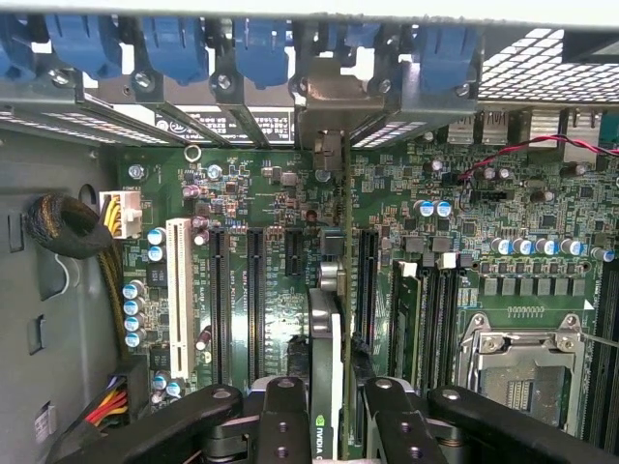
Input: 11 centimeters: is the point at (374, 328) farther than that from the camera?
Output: Yes.
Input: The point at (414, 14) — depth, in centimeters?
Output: 5.7 centimeters.
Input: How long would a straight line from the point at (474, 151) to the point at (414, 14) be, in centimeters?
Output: 16.8 centimeters.
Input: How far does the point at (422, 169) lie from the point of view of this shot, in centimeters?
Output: 20.9 centimeters.
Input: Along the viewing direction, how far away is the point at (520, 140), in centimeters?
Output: 18.9 centimeters.
